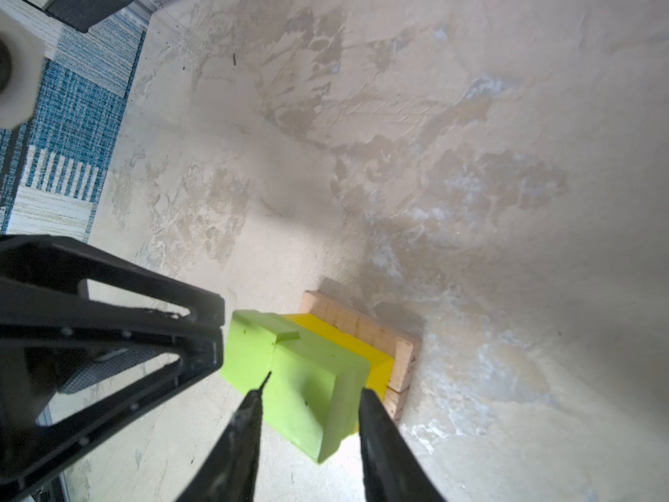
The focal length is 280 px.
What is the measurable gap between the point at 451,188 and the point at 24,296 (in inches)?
7.07

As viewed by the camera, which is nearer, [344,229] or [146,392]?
[146,392]

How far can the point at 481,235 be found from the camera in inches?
5.88

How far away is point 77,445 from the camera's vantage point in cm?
8.5

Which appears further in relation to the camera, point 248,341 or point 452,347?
point 452,347

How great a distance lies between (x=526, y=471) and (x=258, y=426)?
119 mm

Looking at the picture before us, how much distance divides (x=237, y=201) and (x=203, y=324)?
7.00 inches

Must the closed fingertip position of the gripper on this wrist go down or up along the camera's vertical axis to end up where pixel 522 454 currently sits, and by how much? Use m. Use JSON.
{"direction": "down", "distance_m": 0.032}

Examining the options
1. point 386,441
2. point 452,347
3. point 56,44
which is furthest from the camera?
point 56,44

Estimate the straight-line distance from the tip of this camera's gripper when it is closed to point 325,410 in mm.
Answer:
7

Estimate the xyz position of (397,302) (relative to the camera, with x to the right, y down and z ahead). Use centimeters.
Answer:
(3.6, 2.8, 16.7)

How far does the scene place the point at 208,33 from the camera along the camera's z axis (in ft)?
1.123

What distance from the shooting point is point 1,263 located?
0.094m

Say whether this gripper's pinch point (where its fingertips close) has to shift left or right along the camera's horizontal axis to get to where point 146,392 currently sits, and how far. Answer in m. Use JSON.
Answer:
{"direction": "left", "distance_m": 0.057}

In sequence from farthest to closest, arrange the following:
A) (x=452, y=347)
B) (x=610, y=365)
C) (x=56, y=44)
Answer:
(x=56, y=44)
(x=452, y=347)
(x=610, y=365)

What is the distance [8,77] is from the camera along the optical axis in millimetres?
88

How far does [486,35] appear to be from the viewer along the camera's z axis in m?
0.162

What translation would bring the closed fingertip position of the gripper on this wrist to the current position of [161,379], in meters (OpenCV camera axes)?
(-0.053, -0.006, 0.002)

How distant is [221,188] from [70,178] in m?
0.462

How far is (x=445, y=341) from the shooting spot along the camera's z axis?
15.2cm

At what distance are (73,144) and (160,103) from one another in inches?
10.31

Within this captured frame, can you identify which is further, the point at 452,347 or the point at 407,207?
the point at 407,207

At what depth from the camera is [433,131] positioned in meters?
0.170

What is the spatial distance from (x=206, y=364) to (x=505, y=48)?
20.5cm

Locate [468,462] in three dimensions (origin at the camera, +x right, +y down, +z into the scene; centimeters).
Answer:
(6.2, 9.2, 13.9)

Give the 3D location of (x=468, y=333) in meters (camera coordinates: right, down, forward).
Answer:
(0.065, 0.038, 0.147)

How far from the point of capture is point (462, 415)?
5.65 inches
